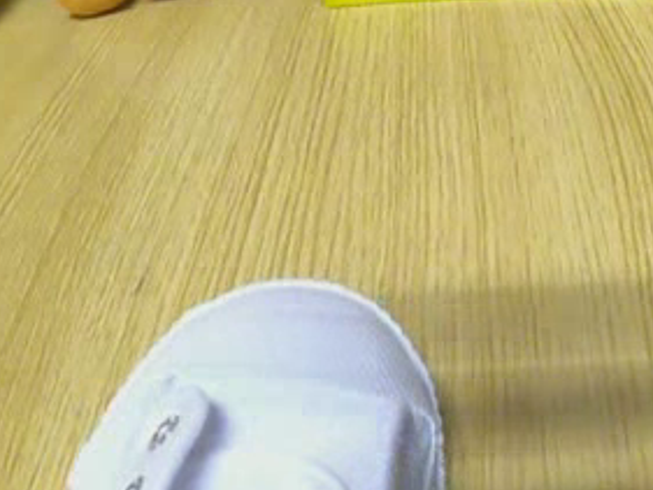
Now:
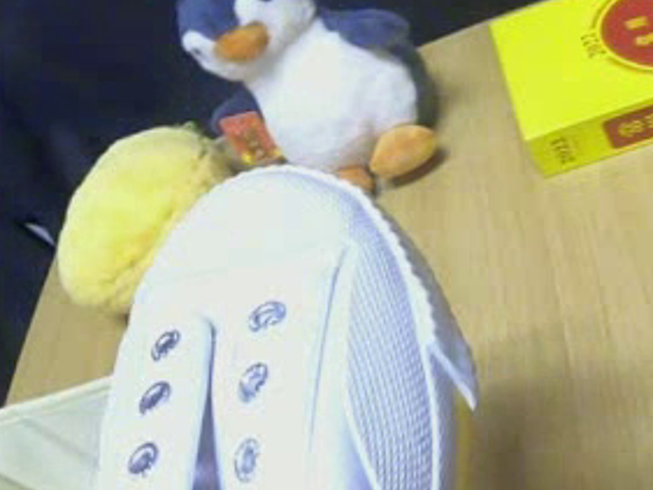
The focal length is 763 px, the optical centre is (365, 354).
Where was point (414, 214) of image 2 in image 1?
[164, 29]
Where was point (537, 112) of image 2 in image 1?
out of view
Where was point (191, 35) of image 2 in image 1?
out of view
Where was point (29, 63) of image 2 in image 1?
out of view
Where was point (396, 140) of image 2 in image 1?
out of view
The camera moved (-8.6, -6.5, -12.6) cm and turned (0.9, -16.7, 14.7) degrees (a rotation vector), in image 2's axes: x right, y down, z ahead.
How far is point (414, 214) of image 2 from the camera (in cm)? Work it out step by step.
Same point in image 1: (164, 29)
Lens distortion: too large to triangulate
Depth ~ 53.6 cm
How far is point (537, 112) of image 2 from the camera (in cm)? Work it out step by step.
Same point in image 1: out of view, so can't triangulate
Depth ~ 47.2 cm
